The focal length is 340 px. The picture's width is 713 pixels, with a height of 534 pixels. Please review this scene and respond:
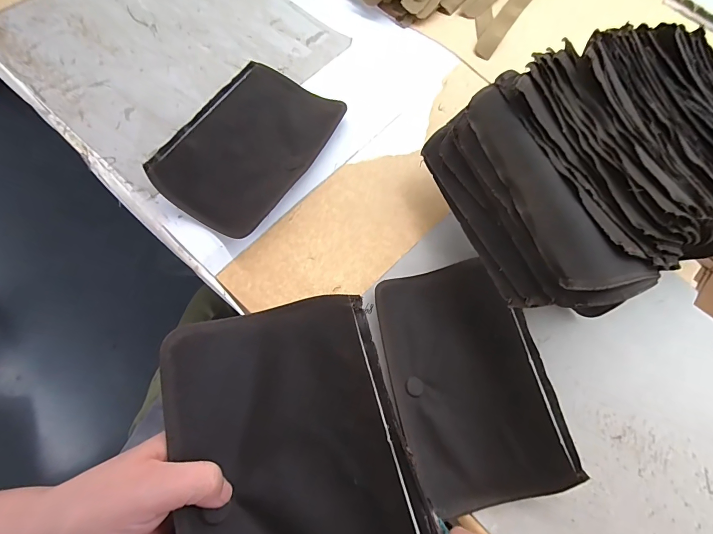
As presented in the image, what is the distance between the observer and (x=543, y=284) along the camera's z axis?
0.971 ft

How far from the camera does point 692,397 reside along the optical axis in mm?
364

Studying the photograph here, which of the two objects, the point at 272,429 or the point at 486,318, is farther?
the point at 486,318

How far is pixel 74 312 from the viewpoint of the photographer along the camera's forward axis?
1.34 meters

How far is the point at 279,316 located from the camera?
26.3 centimetres

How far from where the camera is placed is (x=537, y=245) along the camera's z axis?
0.29m

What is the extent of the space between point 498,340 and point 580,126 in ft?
0.70

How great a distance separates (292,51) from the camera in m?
0.50

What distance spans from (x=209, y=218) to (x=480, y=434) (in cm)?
35.4

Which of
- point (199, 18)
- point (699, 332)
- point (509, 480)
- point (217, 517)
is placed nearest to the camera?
point (217, 517)

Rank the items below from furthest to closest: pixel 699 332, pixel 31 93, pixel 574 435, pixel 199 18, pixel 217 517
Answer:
pixel 199 18 > pixel 31 93 > pixel 699 332 > pixel 574 435 > pixel 217 517

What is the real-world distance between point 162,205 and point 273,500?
331 millimetres

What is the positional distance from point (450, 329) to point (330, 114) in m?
0.30

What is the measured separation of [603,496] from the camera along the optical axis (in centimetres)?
32.7

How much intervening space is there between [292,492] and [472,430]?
183mm

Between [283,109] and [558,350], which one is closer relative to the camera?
[558,350]

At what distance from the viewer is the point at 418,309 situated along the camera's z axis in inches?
14.48

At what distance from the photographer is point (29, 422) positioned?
116.4 centimetres

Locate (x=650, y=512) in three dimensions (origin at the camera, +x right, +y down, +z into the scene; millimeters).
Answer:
(277, 232, 324)

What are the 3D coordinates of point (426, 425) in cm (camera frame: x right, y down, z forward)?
(6.7, 15.2, 33.0)

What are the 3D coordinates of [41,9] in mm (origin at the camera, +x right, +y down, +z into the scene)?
(-471, -385, 514)

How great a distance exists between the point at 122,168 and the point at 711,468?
71.7 cm
